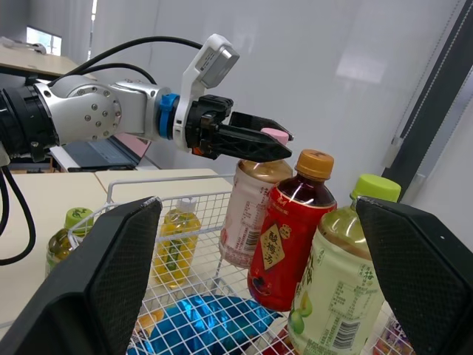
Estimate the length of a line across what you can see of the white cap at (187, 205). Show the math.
Actual size ≈ 3.1 cm
Endpoints: (176, 205), (196, 205)
Size in the image = 196 − 176 = 20 px
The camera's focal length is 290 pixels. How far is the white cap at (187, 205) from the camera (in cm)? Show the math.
Distance from the camera = focal length × actual size ÷ size in the image = 290 × 3.1 ÷ 20 = 45.0 cm
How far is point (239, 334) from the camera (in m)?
0.33
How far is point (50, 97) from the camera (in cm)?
26.4
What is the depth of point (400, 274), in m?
0.08
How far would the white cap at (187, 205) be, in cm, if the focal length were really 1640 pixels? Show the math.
Distance from the camera = focal length × actual size ÷ size in the image = 1640 × 3.1 ÷ 20 = 254.2 cm
